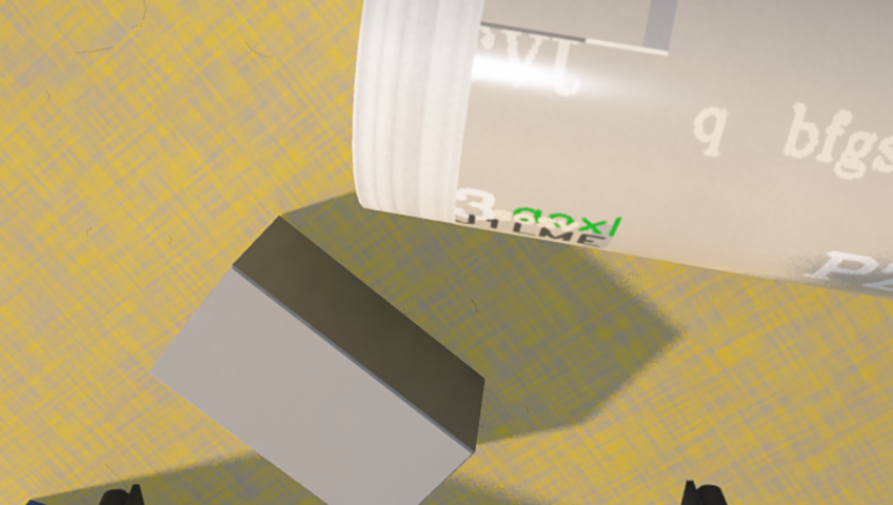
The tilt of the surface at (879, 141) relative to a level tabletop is 2°.
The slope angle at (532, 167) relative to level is 22°.
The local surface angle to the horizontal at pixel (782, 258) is 42°.
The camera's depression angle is 68°.
